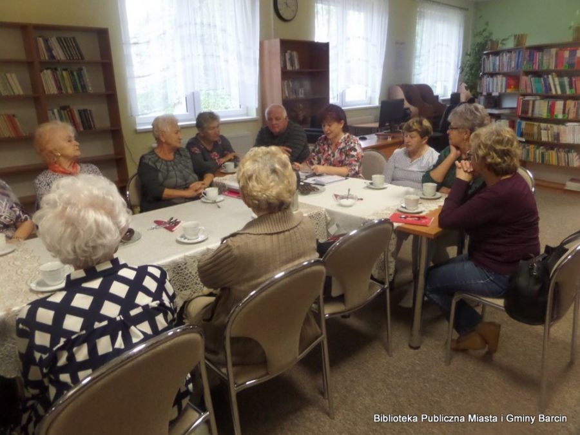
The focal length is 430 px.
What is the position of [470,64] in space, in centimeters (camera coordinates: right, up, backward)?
(298, 253, -705)

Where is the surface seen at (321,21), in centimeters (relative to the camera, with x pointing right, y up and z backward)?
(41, 254, -554)

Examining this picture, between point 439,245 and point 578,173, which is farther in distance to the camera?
point 578,173

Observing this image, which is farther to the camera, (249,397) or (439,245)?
(439,245)

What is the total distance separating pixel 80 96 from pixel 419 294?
3400mm

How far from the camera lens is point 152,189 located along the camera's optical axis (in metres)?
2.68

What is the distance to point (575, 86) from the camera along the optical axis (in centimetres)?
488

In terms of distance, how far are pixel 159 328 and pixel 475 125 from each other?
204 cm

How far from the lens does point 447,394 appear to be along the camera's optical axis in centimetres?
184

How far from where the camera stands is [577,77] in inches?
192

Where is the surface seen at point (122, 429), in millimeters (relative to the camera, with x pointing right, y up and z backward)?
(-377, -476, -958)

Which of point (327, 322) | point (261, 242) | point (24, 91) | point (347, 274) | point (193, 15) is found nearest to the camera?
point (261, 242)

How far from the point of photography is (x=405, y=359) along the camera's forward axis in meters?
2.07

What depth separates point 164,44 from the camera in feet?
13.7

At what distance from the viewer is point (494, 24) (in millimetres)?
7387

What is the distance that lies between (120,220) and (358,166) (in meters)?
2.13

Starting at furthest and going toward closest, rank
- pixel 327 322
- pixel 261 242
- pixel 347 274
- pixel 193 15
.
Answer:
pixel 193 15
pixel 327 322
pixel 347 274
pixel 261 242

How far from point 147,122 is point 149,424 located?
3.79m

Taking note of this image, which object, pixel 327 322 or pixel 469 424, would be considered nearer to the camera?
pixel 469 424

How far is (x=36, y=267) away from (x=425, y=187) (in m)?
1.84

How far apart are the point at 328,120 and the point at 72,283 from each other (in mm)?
2311

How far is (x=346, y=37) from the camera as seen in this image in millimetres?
5832

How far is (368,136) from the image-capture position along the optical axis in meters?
5.30
